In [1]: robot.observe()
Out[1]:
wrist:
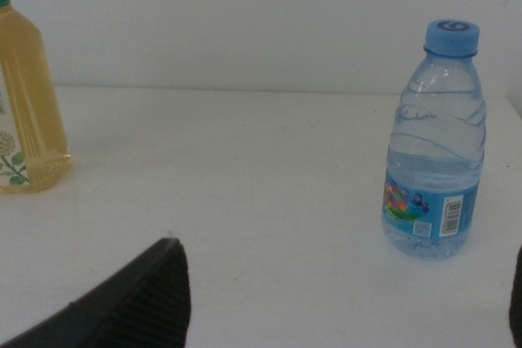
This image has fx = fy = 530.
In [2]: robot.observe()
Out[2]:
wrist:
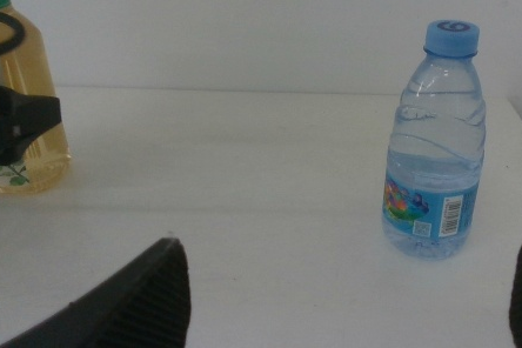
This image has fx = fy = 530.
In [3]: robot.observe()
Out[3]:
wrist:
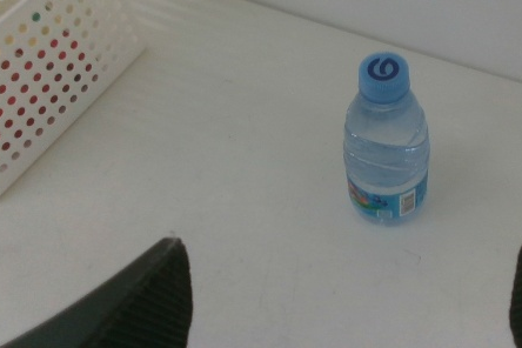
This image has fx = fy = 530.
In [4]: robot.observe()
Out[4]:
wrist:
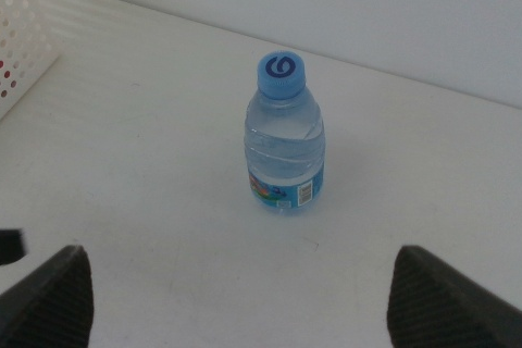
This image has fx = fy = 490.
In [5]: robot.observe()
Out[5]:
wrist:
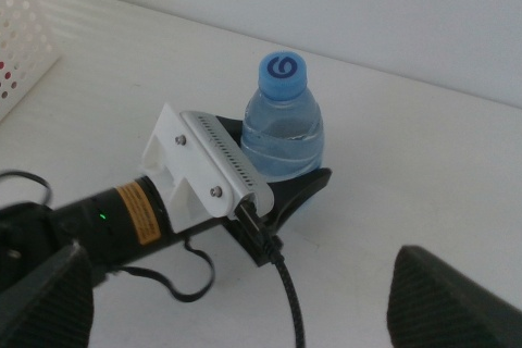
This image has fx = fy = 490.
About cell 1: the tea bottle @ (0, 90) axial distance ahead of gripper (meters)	0.28
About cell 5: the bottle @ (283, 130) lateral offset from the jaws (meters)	right 0.04
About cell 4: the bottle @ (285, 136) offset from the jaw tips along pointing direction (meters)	0.23
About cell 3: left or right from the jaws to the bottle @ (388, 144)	right
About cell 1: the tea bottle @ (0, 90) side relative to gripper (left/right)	left
